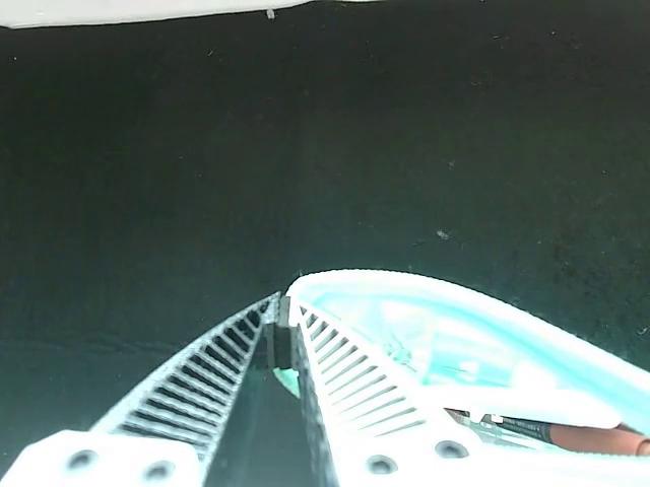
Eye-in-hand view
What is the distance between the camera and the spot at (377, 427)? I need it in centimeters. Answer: Roughly 8.8 cm from the viewpoint.
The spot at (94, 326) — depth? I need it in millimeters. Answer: 333 mm or so.
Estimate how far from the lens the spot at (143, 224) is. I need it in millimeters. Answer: The camera is 342 mm from the spot at (143, 224).
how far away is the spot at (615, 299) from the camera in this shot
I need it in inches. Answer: Maybe 11.4 in.
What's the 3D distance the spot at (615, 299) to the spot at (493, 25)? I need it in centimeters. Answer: Looks like 20.5 cm.
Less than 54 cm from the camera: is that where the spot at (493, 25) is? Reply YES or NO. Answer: YES.
